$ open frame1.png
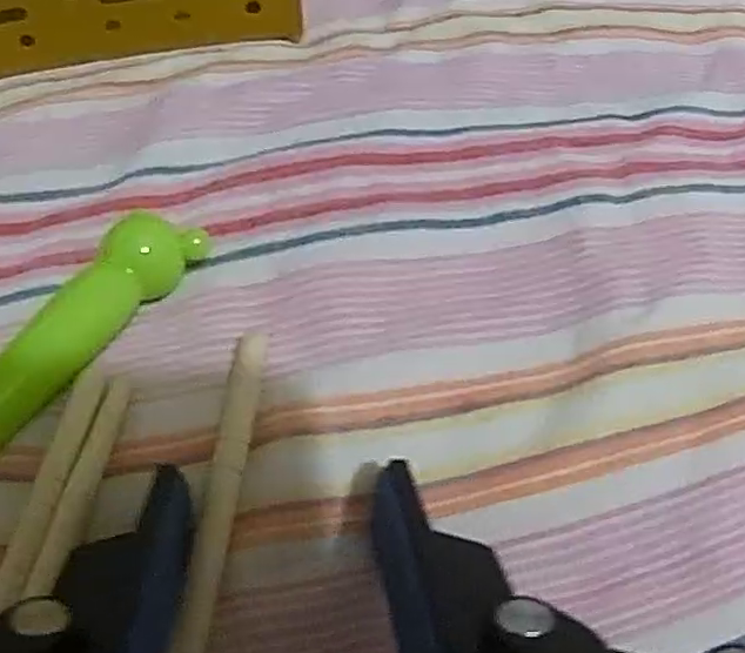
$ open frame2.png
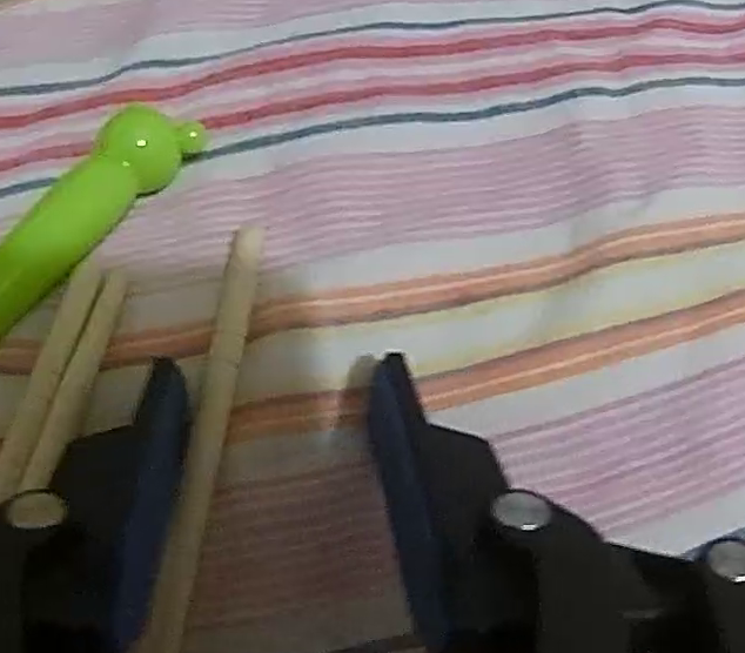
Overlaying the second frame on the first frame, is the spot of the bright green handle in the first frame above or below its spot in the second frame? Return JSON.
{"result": "below"}
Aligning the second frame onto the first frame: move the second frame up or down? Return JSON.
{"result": "down"}
